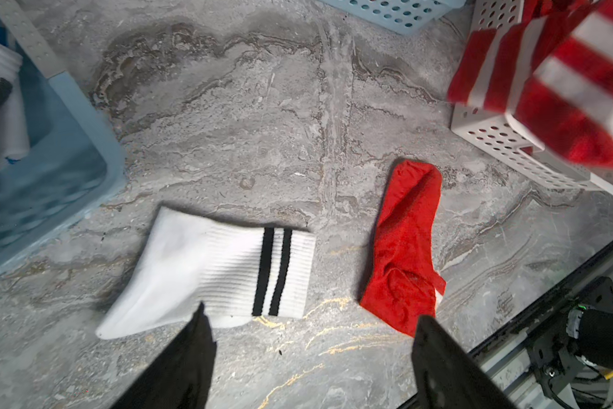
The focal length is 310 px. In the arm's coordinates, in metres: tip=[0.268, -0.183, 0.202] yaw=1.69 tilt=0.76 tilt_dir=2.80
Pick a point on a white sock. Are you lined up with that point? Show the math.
White sock: pixel (225, 265)
Spot straight below the gripper: (232, 266)
Error right in the picture: about -0.005 m
Error up in the picture: about 0.001 m
Picture right, in the arm's axes = (cos(yaw), sin(yaw)) = (cos(1.69), sin(1.69)) = (-0.119, 0.993)
Picture up, in the arm's axes = (-sin(yaw), cos(yaw)) = (-0.993, -0.119)
Move = error right * picture right + error up * picture up = -0.005 * (-0.119, 0.993) + 0.001 * (-0.993, -0.119) = (0.000, -0.005) m
Goal = tip + move = (0.268, -0.183) + (0.000, -0.005) = (0.268, -0.188) m
Distance to move = sqrt(0.000^2 + (-0.005)^2) = 0.005 m
Lined up (within 0.02 m)? 0.005 < 0.02, so yes
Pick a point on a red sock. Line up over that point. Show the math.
Red sock: pixel (404, 284)
Spot straight below the gripper: (232, 266)
Error right in the picture: about 0.168 m
Error up in the picture: about -0.023 m
Picture right, in the arm's axes = (cos(yaw), sin(yaw)) = (cos(1.69), sin(1.69)) = (-0.119, 0.993)
Picture up, in the arm's axes = (-sin(yaw), cos(yaw)) = (-0.993, -0.119)
Move = error right * picture right + error up * picture up = 0.168 * (-0.119, 0.993) + (-0.023) * (-0.993, -0.119) = (0.003, 0.170) m
Goal = tip + move = (0.268, -0.183) + (0.003, 0.170) = (0.271, -0.013) m
Distance to move = sqrt(0.003^2 + 0.170^2) = 0.170 m
Lined up before the move (within 0.02 m)? 0.170 >= 0.02, so no
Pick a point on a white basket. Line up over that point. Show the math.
White basket: pixel (495, 133)
Spot straight below the gripper: (232, 266)
Error right in the picture: about 0.280 m
Error up in the picture: about 0.128 m
Picture right, in the arm's axes = (cos(yaw), sin(yaw)) = (cos(1.69), sin(1.69)) = (-0.119, 0.993)
Picture up, in the arm's axes = (-sin(yaw), cos(yaw)) = (-0.993, -0.119)
Move = error right * picture right + error up * picture up = 0.280 * (-0.119, 0.993) + 0.128 * (-0.993, -0.119) = (-0.160, 0.263) m
Goal = tip + move = (0.268, -0.183) + (-0.160, 0.263) = (0.108, 0.080) m
Distance to move = sqrt((-0.160)^2 + 0.263^2) = 0.308 m
Lined up before the move (within 0.02 m)? 0.308 >= 0.02, so no
